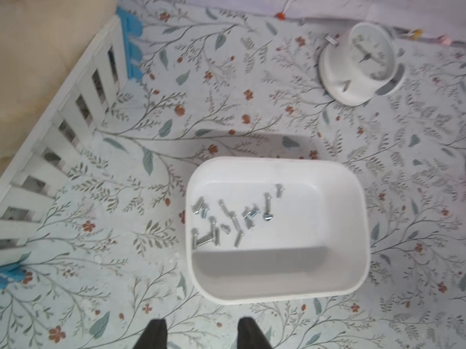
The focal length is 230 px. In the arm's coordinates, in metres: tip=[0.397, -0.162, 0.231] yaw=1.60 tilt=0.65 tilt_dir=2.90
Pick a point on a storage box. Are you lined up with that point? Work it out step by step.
Storage box: pixel (277, 292)
Where the gripper would land if lowered straight down: (174, 267)
Gap right in the image ≈ 0.122 m
Gap up in the image ≈ -0.025 m
Image right, in the arm's axes = (cos(yaw), sin(yaw)) = (cos(1.60), sin(1.60)) = (-0.029, 1.000)
Image up, in the arm's axes = (-sin(yaw), cos(yaw)) = (-1.000, -0.029)
Move = gap right × image right + gap up × image up = 0.122 × (-0.029, 1.000) + (-0.025) × (-1.000, -0.029) = (0.021, 0.123) m
Target = tip + move = (0.397, -0.162) + (0.021, 0.123) = (0.418, -0.039) m
Distance to move = √(0.021² + 0.123²) = 0.125 m
Lined up (within 0.02 m)? 0.125 ≥ 0.02, so no
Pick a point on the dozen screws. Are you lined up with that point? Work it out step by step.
Dozen screws: pixel (231, 221)
Where the gripper would land if lowered straight down: (174, 267)
Gap right in the image ≈ 0.079 m
Gap up in the image ≈ 0.060 m
Image right, in the arm's axes = (cos(yaw), sin(yaw)) = (cos(1.60), sin(1.60)) = (-0.029, 1.000)
Image up, in the arm's axes = (-sin(yaw), cos(yaw)) = (-1.000, -0.029)
Move = gap right × image right + gap up × image up = 0.079 × (-0.029, 1.000) + 0.060 × (-1.000, -0.029) = (-0.062, 0.077) m
Target = tip + move = (0.397, -0.162) + (-0.062, 0.077) = (0.335, -0.085) m
Distance to move = √((-0.062)² + 0.077²) = 0.099 m
Lined up (within 0.02 m)? 0.099 ≥ 0.02, so no
